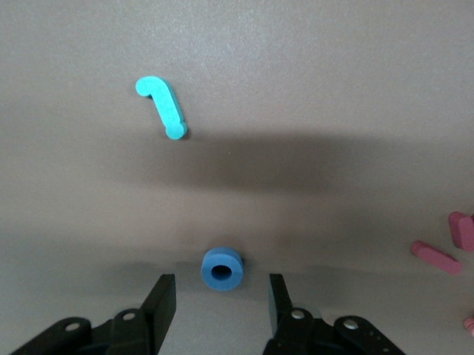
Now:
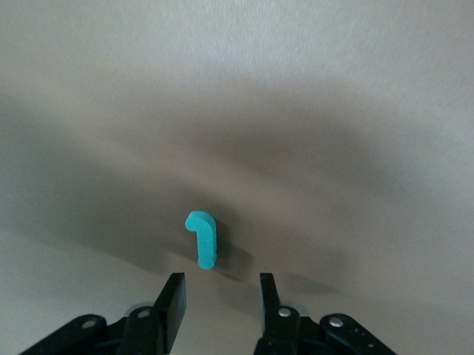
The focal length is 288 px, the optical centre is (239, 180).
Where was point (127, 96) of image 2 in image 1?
out of view
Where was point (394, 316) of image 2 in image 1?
[406, 128]
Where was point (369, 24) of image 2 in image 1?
out of view
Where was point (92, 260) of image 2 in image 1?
[63, 189]
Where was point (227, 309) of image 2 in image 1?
[223, 194]
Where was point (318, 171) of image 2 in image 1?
out of view
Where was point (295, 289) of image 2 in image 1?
[285, 136]
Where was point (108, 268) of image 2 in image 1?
[83, 193]
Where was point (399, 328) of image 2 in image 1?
[418, 142]
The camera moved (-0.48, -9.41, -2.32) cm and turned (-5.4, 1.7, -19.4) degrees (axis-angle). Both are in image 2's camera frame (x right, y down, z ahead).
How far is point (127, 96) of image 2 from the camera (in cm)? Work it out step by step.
In image 1: out of view, so can't triangulate
Depth ≈ 14.2 cm
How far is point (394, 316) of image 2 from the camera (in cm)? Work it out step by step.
In image 1: (406, 128)
Lens distortion: small
Without the rotation = (406, 128) rotated by (5.4, -1.7, 19.4) degrees = (409, 158)
Disparity in y = 158 - 316 = -158 px
Pixels from centre = 158 - 180 = -22 px
Depth = (focal length × move down - pixels from centre × move ahead) / disparity = (288 × (-9.41) - (-22) × (-2.32)) / (-158) = (-2710.08 - 51.04) / (-158) = -2761.12 / (-158) = 17.5 cm
